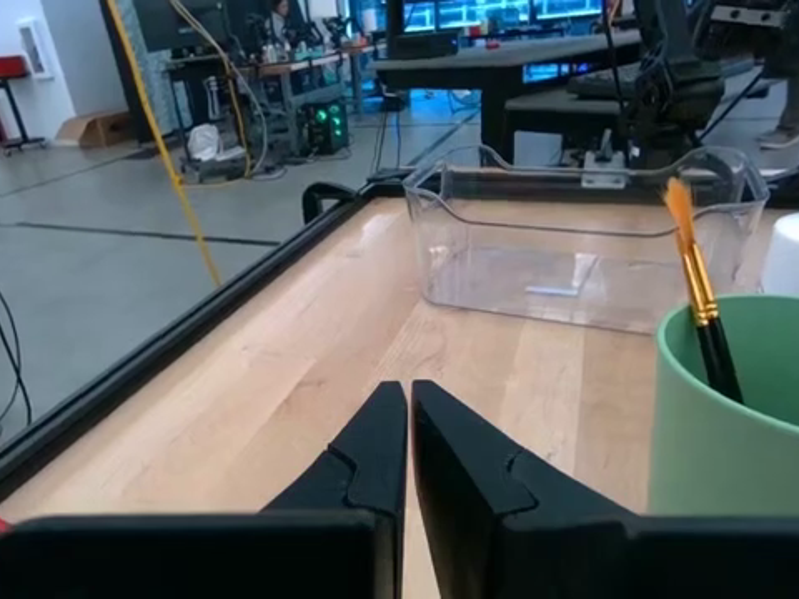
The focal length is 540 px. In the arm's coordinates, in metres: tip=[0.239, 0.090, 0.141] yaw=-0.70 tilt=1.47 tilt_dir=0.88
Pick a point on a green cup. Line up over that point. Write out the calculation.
Green cup: pixel (774, 456)
Where the gripper would land: below the picture
Error right in the picture ~ 0.100 m
Error up in the picture ~ 0.023 m
Picture right, in the arm's axes = (cos(yaw), sin(yaw)) = (cos(-0.70), sin(-0.70)) = (0.765, -0.644)
Picture up, in the arm's axes = (-sin(yaw), cos(yaw)) = (0.644, 0.765)
Move = error right * picture right + error up * picture up = 0.100 * (0.765, -0.644) + 0.023 * (0.644, 0.765) = (0.091, -0.047) m
New position = tip + move = (0.239, 0.090) + (0.091, -0.047) = (0.330, 0.043) m
Distance to move = sqrt(0.091**2 + (-0.047)**2) = 0.102 m
Lined up before the move (within 0.02 m)? 0.102 >= 0.02, so no
